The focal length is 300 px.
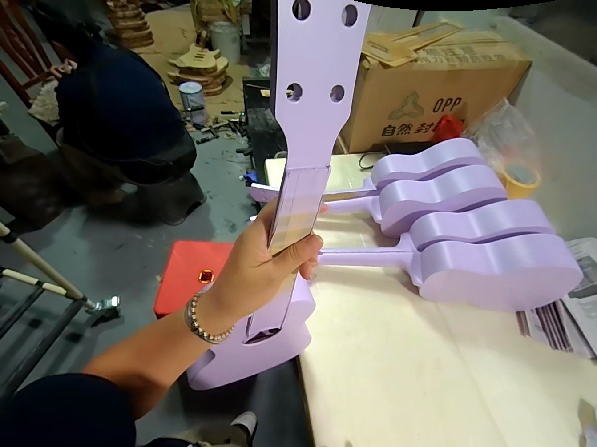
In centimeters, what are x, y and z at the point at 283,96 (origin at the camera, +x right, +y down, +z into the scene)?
(-0.9, -7.6, 17.6)

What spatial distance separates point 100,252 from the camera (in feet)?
5.015

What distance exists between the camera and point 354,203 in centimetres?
75.4

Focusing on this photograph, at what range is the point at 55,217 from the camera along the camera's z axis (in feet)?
5.081

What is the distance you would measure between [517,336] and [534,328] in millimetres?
44

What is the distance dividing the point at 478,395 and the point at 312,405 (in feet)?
1.017

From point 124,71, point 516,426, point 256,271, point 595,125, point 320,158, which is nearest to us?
point 320,158

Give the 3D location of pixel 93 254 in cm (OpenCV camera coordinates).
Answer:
(-105.7, 16.2, 152.6)

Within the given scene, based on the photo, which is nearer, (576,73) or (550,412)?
(550,412)

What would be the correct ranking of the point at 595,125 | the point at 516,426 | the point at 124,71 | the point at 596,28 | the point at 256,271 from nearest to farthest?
the point at 256,271 → the point at 516,426 → the point at 595,125 → the point at 596,28 → the point at 124,71

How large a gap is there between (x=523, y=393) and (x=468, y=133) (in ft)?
2.179

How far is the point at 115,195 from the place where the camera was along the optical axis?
63.26 inches

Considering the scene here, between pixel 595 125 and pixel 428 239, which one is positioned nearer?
pixel 428 239

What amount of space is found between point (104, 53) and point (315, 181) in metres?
1.275

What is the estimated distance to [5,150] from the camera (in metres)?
1.263

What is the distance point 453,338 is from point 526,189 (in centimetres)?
43.4

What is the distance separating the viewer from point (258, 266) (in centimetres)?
24.7

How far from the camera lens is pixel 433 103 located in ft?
2.950

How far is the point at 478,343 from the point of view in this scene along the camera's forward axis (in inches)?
24.26

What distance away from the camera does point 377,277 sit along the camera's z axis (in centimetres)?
70.0

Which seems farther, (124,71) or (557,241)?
(124,71)

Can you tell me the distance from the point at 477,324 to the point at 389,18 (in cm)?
130.3

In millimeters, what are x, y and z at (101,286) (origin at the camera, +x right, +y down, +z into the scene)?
(-983, 314, 1474)
